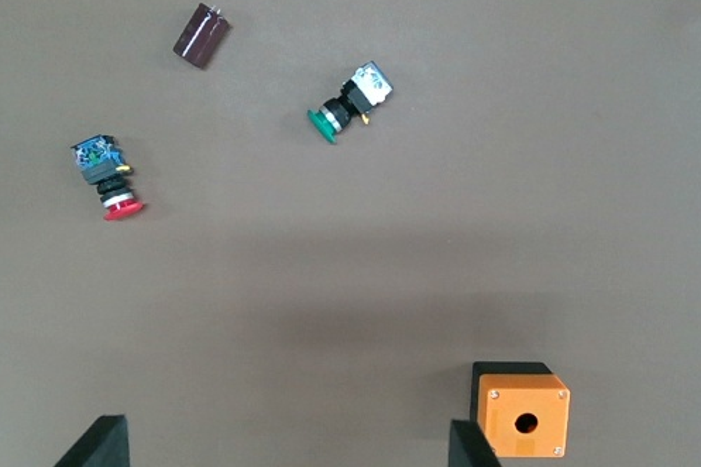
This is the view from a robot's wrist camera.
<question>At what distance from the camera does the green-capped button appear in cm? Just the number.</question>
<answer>50.6</answer>
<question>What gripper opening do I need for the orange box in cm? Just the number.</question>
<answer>8.6</answer>
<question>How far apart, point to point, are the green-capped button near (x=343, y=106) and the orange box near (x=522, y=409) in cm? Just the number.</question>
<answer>33.1</answer>
